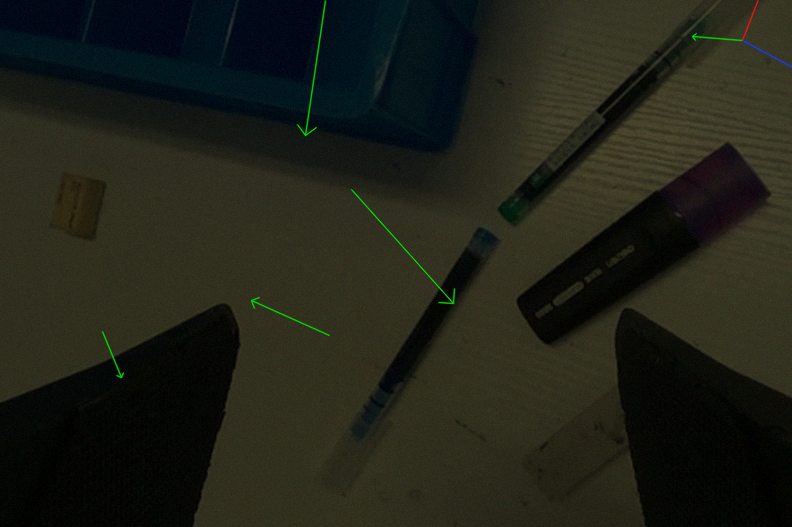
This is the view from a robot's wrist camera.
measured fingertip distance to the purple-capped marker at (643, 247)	13.9 centimetres
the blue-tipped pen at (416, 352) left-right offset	left: 1.0 centimetres
